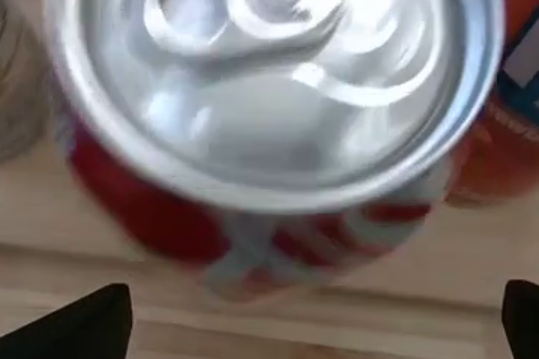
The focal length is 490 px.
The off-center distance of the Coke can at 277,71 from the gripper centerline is 0.4 inches to the left.
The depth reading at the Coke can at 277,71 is 2.8 inches.
